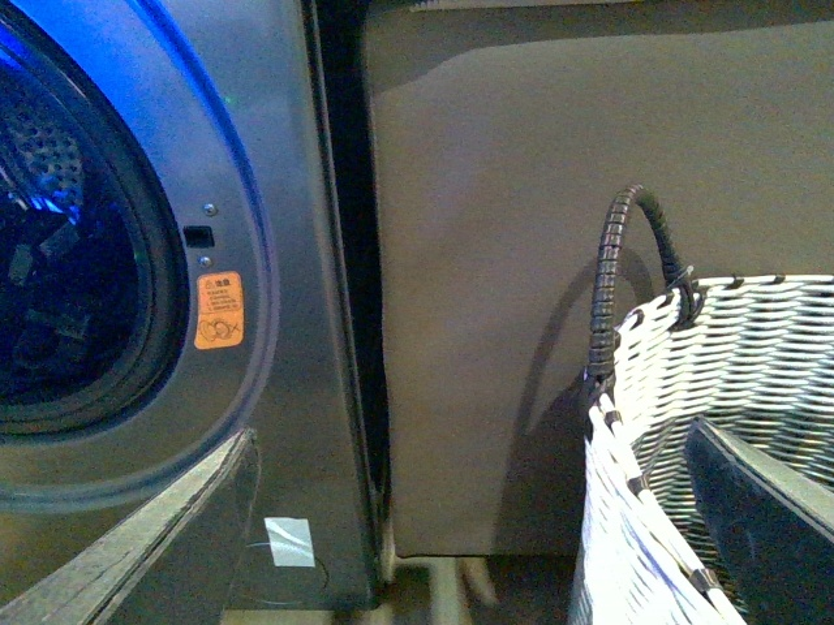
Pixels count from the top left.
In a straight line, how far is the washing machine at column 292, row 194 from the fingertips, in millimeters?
approx 261 millimeters
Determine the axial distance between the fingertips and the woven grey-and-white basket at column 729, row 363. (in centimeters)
The woven grey-and-white basket at column 729, row 363 is 24.8 centimeters ahead.
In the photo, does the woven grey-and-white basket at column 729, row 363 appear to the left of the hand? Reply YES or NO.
NO
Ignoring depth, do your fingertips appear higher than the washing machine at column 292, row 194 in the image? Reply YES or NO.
NO.
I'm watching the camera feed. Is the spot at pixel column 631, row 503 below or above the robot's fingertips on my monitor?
The spot at pixel column 631, row 503 appears below the robot's fingertips in the image.
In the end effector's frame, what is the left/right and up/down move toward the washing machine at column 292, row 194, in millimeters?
The in-plane displacement from the gripper axis to the washing machine at column 292, row 194 amounts to 87 millimeters to the left and 26 millimeters down.
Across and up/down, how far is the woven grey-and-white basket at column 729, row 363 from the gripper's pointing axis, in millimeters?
The gripper should go 229 millimeters to the right and 157 millimeters down.
